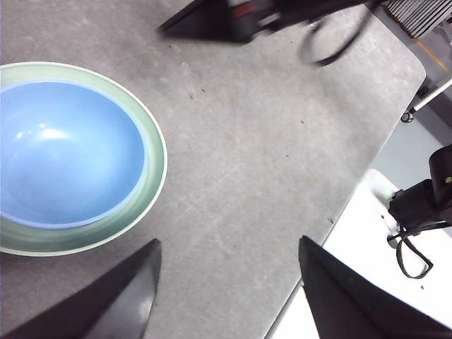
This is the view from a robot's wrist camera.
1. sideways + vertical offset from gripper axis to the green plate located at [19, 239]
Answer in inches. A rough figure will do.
Left 6 in and down 2 in.
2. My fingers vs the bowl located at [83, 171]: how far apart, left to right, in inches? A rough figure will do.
Left 5 in.
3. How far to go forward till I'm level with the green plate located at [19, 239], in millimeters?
87 mm.
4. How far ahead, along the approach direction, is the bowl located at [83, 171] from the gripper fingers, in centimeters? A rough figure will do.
17 cm.
